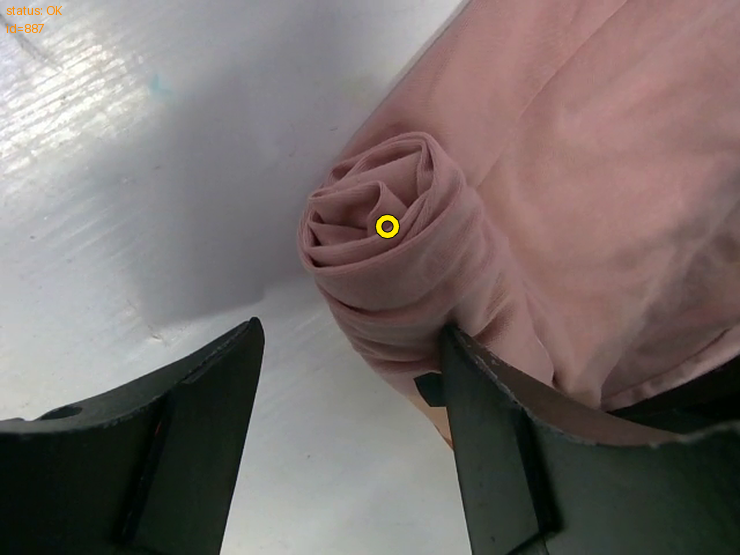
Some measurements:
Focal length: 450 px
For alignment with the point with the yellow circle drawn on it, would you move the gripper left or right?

Right

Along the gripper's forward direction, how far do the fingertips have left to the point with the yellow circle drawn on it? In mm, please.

Around 13 millimeters

